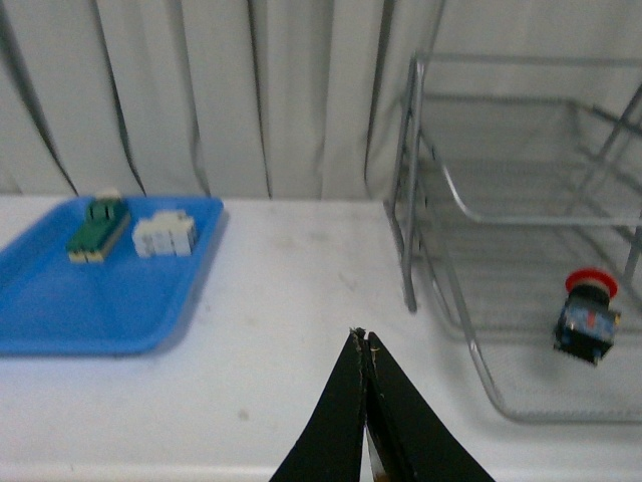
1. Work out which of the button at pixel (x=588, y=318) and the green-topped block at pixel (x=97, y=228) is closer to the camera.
the button
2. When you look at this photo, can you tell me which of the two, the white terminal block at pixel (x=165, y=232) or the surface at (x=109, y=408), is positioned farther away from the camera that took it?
the white terminal block at pixel (x=165, y=232)
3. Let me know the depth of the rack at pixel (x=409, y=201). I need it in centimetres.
47.8 centimetres
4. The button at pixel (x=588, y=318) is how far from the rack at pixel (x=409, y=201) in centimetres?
23.0 centimetres
